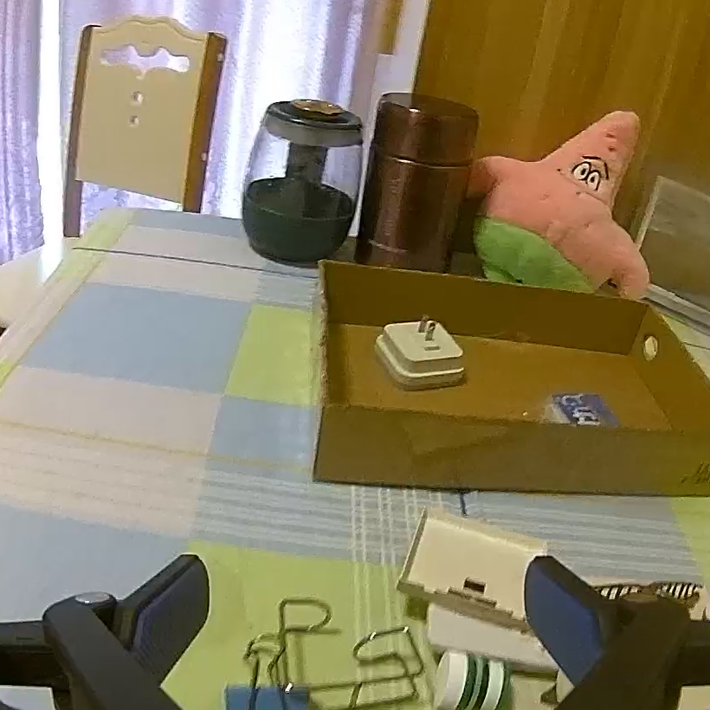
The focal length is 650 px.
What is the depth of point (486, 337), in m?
0.614
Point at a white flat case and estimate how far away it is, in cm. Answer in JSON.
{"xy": [468, 564], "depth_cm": 37.7}
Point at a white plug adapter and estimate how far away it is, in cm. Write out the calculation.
Location: (420, 357)
Opposite edges: (380, 359), (461, 349)
Apparent span = √((461 − 380)² + (359 − 349)²) = 82 px
Actual span ≈ 6.8 cm
Distance from the camera = focal length × actual span / apparent span = 650 × 6.8 / 82 = 53.9 cm
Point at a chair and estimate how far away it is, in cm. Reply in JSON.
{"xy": [144, 119], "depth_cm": 120.5}
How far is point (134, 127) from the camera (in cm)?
122.0
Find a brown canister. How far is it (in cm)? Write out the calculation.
Location: (416, 192)
Opposite edges: (366, 176), (468, 188)
Apparent span = √((468 − 366)² + (188 − 176)²) = 103 px
Actual span ≈ 10.8 cm
Distance from the camera = focal length × actual span / apparent span = 650 × 10.8 / 103 = 68.2 cm
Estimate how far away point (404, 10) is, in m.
0.840
